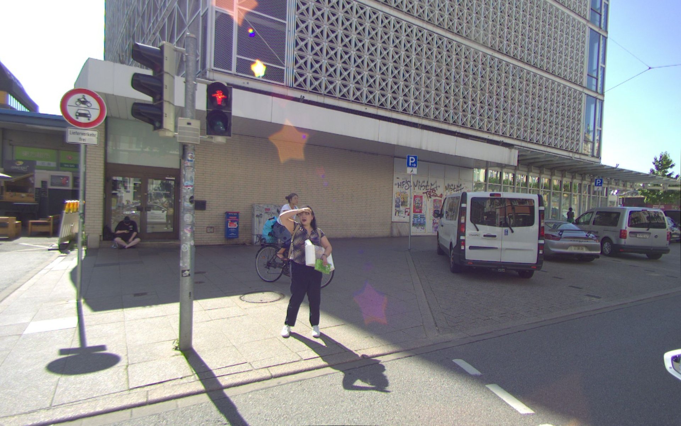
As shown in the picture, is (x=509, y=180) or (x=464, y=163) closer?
(x=464, y=163)

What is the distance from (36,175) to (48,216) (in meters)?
4.60

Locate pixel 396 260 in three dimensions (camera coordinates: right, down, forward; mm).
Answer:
(1477, 1176, 9647)

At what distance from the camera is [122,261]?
329 inches

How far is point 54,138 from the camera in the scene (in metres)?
18.5

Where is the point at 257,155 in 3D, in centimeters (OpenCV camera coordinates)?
(-323, -217, 1315)

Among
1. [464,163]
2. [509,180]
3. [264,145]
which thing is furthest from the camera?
[509,180]

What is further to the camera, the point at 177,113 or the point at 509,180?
the point at 509,180

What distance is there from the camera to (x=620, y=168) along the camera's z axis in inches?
953

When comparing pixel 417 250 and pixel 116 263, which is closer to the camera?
pixel 116 263

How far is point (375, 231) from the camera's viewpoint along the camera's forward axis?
52.9 ft

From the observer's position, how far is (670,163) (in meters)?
32.2

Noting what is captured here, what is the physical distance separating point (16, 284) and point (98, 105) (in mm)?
3458

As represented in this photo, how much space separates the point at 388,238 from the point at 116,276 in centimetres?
1159

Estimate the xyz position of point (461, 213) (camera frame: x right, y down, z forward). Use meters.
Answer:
(2.67, -0.04, 7.87)

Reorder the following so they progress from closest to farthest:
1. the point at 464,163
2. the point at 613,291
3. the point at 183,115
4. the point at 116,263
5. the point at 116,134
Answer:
the point at 183,115 → the point at 613,291 → the point at 116,263 → the point at 116,134 → the point at 464,163

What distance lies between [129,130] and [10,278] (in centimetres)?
622

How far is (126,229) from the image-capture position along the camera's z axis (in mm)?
11017

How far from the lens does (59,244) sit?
1035 centimetres

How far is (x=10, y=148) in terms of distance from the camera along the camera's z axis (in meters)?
17.7

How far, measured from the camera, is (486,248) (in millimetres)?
7750

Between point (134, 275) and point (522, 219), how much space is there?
323 inches

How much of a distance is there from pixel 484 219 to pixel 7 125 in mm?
22710
